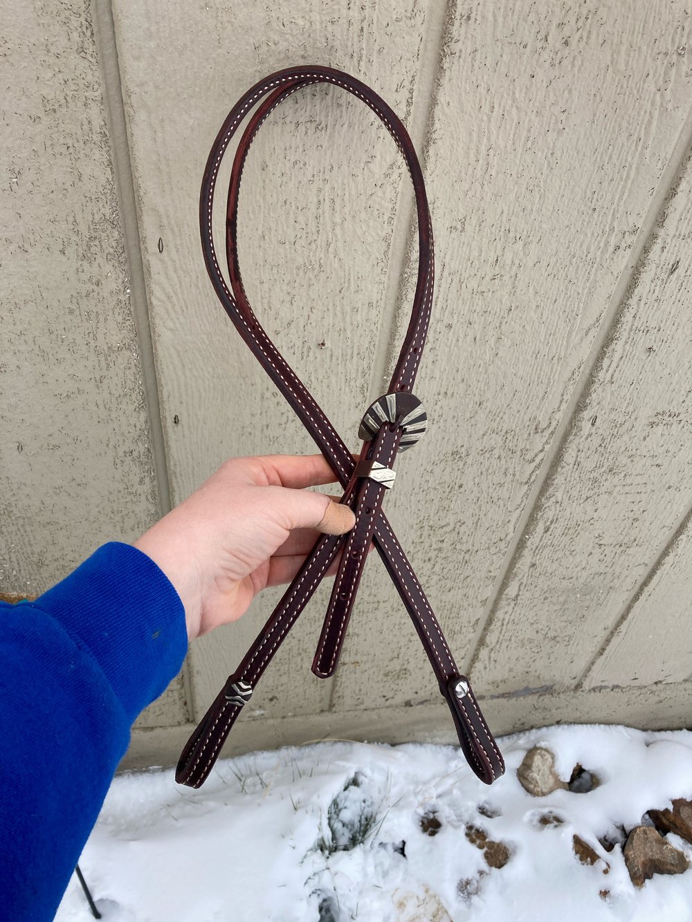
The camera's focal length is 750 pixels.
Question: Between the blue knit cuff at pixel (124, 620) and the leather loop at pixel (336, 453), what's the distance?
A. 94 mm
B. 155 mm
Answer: B

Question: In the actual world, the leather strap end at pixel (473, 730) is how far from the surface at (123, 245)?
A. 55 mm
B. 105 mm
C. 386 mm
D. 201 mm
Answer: C

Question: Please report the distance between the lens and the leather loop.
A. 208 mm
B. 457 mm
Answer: B

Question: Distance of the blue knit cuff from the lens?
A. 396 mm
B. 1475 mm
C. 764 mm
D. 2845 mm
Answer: A

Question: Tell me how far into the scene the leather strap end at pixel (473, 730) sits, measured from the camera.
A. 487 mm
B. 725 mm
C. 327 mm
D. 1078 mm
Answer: A

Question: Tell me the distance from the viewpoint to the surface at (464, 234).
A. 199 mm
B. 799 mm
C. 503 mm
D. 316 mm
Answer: C

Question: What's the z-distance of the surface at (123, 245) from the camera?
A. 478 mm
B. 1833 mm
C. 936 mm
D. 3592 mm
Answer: A

